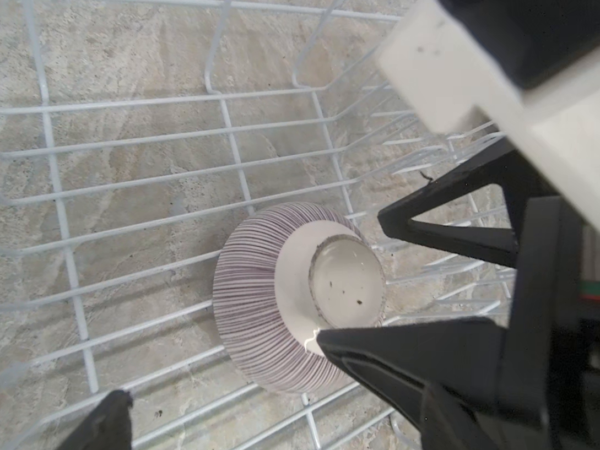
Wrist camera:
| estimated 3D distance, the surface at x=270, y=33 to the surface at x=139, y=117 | 14 cm |
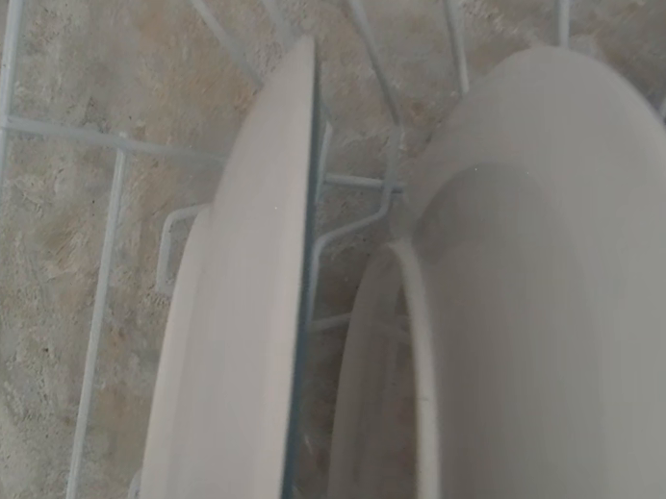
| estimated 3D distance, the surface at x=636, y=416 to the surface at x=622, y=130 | 4 cm |
